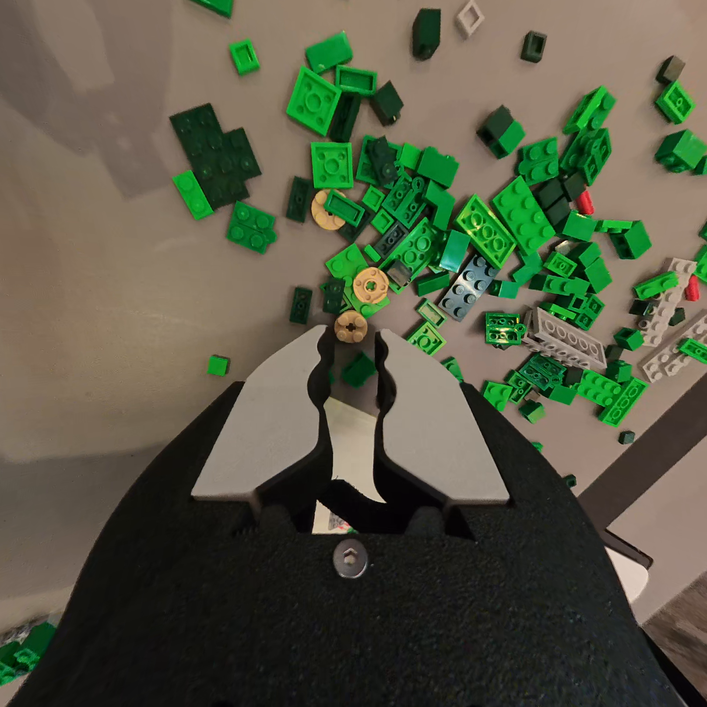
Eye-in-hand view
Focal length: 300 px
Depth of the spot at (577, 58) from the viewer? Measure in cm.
12.4 cm
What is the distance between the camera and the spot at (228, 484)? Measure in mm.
64 mm
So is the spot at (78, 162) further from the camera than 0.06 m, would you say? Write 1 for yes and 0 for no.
1
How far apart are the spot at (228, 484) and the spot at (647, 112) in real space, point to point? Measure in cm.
22.3 cm
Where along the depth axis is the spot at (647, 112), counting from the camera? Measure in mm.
134 mm
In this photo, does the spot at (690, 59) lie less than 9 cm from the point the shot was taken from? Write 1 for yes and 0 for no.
0
